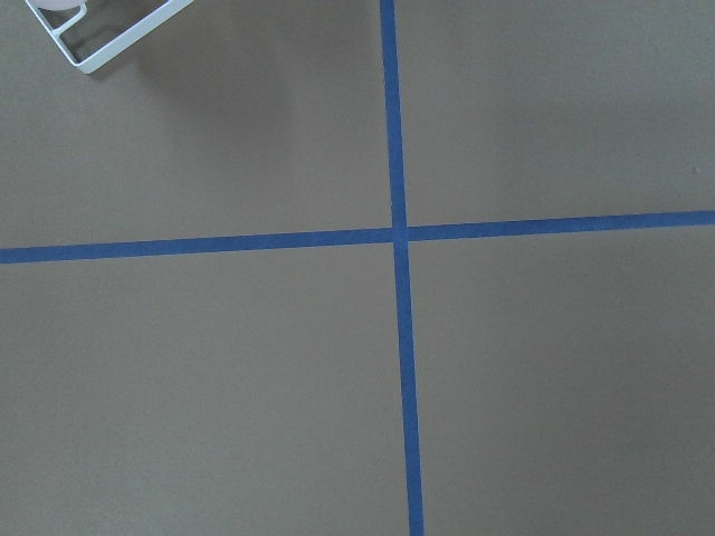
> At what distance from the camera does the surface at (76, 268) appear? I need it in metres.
0.351 metres
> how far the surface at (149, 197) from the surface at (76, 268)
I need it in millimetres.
69 millimetres
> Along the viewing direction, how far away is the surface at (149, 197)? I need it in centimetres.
35.1 centimetres
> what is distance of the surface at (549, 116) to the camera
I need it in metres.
0.355 metres
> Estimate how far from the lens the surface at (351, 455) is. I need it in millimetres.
354 millimetres
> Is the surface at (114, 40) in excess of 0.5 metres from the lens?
no
